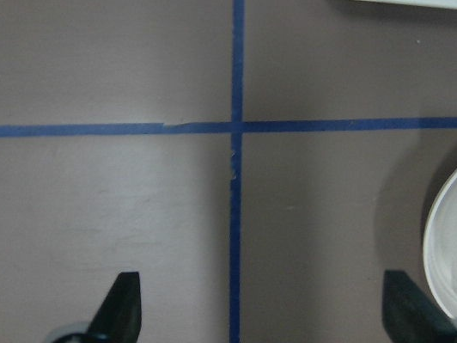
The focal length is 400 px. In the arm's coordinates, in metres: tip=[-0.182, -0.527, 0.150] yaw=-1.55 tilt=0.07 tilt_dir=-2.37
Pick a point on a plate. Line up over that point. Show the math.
Plate: at (447, 254)
Where the gripper would land: (232, 175)
Error right in the image ≈ 0.186 m
Error up in the image ≈ -0.073 m
Image right, in the arm's axes = (cos(yaw), sin(yaw)) = (cos(-1.55), sin(-1.55)) = (0.021, -1.000)
Image up, in the arm's axes = (-sin(yaw), cos(yaw)) = (1.000, 0.021)
Move = error right * image right + error up * image up = 0.186 * (0.021, -1.000) + (-0.073) * (1.000, 0.021) = (-0.069, -0.188) m
New position = tip + move = (-0.182, -0.527) + (-0.069, -0.188) = (-0.251, -0.715) m
Distance to move = sqrt((-0.069)^2 + (-0.188)^2) = 0.200 m
Lined up before moving (within 0.02 m)? 0.200 >= 0.02, so no
